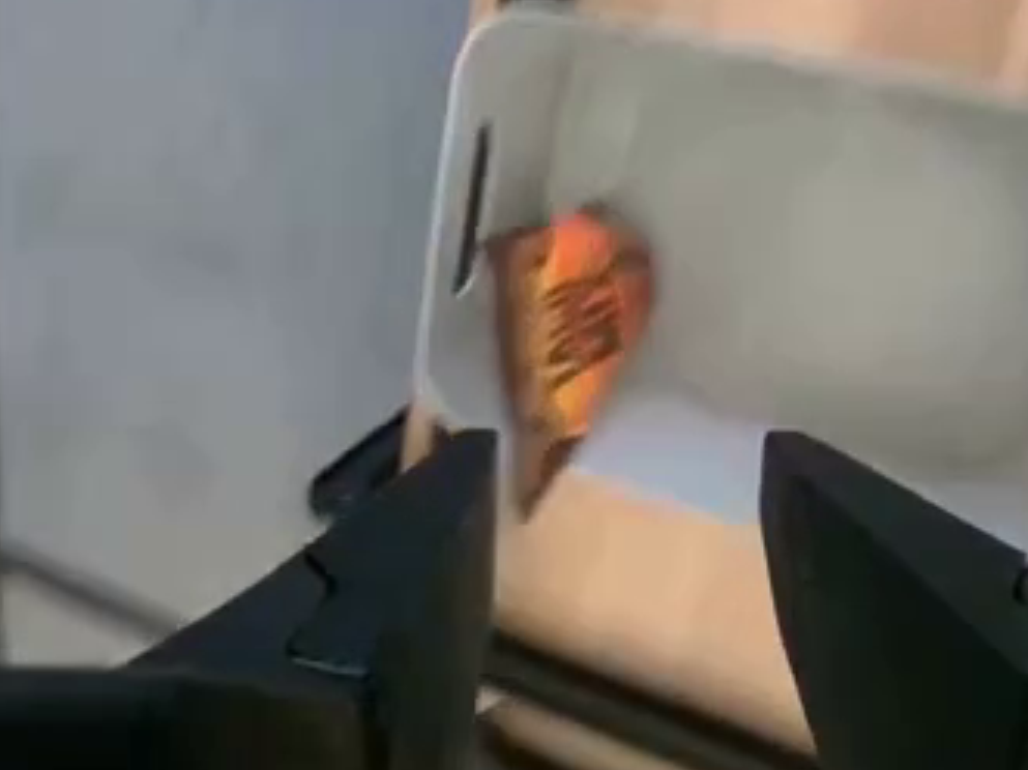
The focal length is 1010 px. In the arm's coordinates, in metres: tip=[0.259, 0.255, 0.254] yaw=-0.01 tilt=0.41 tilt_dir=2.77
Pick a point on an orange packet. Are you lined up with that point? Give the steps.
Orange packet: at (563, 330)
Where the gripper would land: (852, 212)
Error right in the picture ≈ -0.077 m
Error up in the picture ≈ -0.032 m
Picture right, in the arm's axes = (cos(yaw), sin(yaw)) = (cos(-0.01), sin(-0.01)) = (1.000, -0.010)
Picture up, in the arm's axes = (-sin(yaw), cos(yaw)) = (0.010, 1.000)
Move = error right × picture right + error up × picture up = -0.077 × (1.000, -0.010) + (-0.032) × (0.010, 1.000) = (-0.077, -0.031) m
Target = tip + move = (0.259, 0.255) + (-0.077, -0.031) = (0.182, 0.224) m
Distance to move = √((-0.077)² + (-0.031)²) = 0.083 m
Lined up (within 0.02 m)? 0.083 ≥ 0.02, so no
